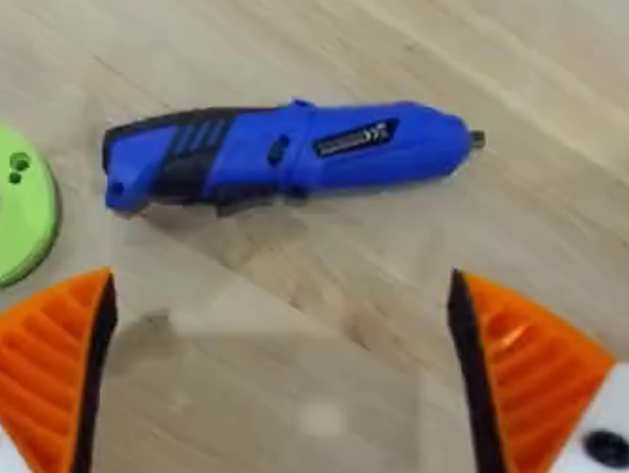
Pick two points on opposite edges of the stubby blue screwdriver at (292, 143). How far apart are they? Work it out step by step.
Real span ≈ 4.9 cm
Endpoints: (289, 105), (297, 197)
Span in pixels = √((297 − 289)² + (197 − 105)²) = 92 px
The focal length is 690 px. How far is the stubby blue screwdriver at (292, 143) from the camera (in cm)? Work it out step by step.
Distance from the camera = focal length × real span / span in pixels = 690 × 4.9 / 92 = 36.8 cm
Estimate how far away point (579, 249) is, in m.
0.441
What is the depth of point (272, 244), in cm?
39.3
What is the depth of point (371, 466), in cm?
38.9
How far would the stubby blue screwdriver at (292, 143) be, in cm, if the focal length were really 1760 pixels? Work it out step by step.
Distance from the camera = focal length × real span / span in pixels = 1760 × 4.9 / 92 = 93.7 cm
